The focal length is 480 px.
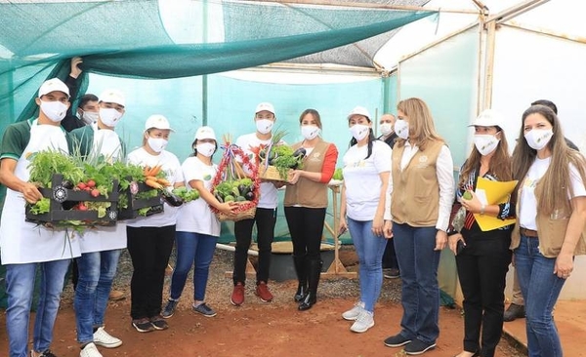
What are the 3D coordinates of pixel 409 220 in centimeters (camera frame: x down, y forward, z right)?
(28, 314, 76)

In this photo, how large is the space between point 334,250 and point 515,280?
7.09ft

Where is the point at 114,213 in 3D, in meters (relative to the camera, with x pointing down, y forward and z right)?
(0.19, 2.64, -0.98)

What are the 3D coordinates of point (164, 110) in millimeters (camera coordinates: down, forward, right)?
(-811, 5746, -1535)

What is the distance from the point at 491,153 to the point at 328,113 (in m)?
4.00

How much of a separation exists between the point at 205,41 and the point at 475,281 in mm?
2635

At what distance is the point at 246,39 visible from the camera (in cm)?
379

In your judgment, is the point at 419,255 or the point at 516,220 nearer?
the point at 516,220

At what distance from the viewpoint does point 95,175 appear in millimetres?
2627

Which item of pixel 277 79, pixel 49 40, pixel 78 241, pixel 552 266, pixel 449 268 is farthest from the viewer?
pixel 277 79

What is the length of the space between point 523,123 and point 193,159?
237 centimetres

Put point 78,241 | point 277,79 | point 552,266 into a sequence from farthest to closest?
point 277,79 → point 78,241 → point 552,266

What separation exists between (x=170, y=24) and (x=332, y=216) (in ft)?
12.3

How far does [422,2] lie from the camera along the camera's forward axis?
4.68 m

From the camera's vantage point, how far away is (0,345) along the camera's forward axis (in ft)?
11.0

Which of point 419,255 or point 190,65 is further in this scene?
point 190,65

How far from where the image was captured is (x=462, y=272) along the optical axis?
115 inches

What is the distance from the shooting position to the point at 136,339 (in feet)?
11.7

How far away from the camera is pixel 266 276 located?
14.8 ft

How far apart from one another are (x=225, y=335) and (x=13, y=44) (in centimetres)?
268

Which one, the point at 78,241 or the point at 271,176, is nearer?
the point at 78,241

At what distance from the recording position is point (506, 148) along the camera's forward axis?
111 inches

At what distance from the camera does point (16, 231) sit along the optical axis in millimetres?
2621
